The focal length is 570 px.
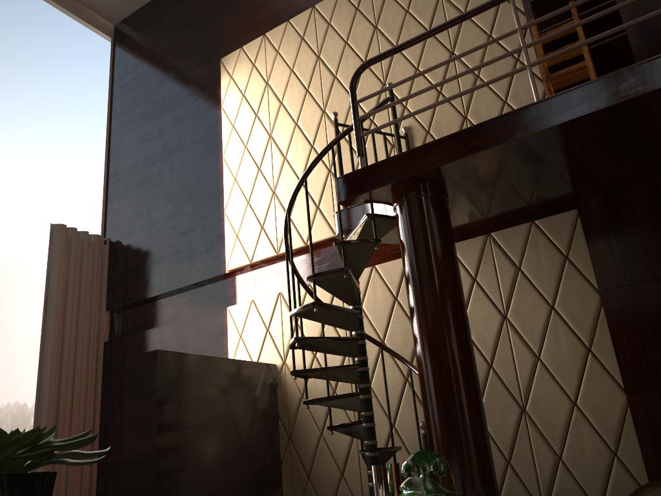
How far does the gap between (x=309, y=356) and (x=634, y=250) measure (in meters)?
2.40

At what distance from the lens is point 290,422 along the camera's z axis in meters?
4.44

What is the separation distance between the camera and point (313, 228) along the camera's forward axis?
478 cm

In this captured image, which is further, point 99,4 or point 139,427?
point 99,4

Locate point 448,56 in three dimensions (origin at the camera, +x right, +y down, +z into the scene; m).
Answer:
(0.92, -1.49, 4.46)

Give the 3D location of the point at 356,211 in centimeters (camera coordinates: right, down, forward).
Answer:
(17, -24, 381)

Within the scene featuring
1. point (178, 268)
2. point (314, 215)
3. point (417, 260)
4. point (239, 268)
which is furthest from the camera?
point (178, 268)

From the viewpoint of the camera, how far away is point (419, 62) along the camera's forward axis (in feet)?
15.1

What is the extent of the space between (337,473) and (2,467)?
3.77 meters

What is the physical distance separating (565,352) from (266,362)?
7.63 feet

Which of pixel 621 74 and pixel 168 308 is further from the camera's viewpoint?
pixel 168 308

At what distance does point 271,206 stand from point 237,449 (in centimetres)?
209

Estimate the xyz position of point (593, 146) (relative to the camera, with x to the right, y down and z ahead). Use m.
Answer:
(1.38, -0.53, 3.01)

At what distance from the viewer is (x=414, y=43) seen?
3422mm

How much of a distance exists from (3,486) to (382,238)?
3.49m

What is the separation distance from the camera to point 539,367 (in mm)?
3537

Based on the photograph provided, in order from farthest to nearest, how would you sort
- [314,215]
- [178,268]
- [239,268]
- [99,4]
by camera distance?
[99,4] → [178,268] → [239,268] → [314,215]

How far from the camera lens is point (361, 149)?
3436 mm

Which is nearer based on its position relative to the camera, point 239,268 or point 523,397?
point 523,397

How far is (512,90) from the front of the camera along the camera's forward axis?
13.4ft

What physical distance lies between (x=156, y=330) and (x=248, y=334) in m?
1.22

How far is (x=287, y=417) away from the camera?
14.7 feet

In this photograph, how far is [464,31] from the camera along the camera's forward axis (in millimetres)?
4441
